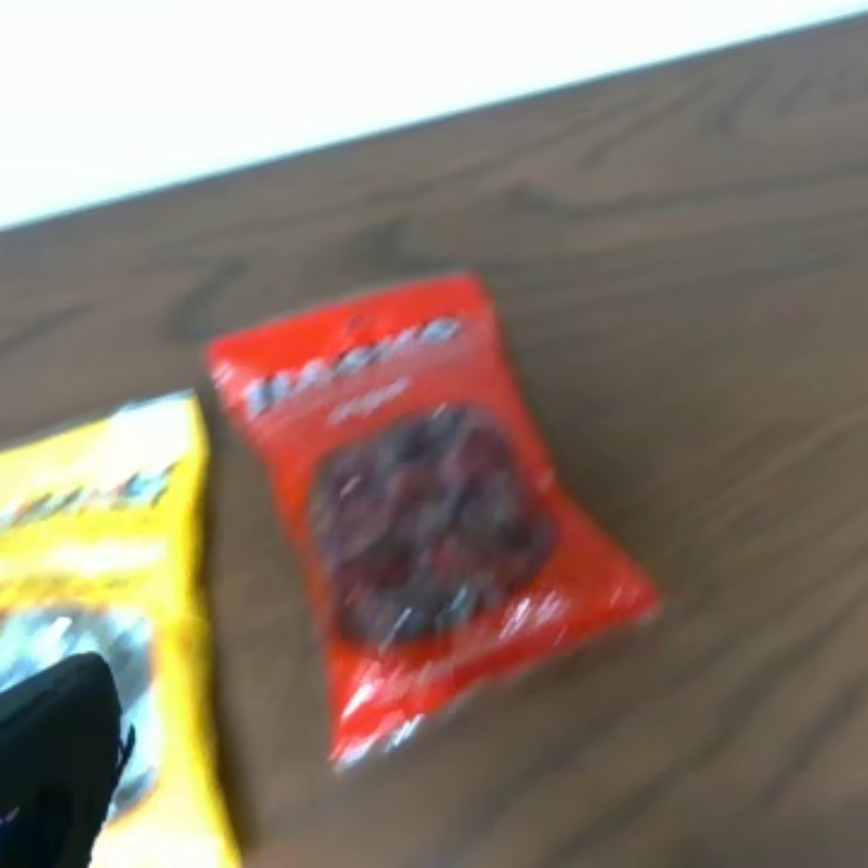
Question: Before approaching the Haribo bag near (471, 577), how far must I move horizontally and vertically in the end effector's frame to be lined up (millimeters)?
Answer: left: 6 and down: 77

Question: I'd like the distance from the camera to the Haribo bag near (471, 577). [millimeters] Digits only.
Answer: 252

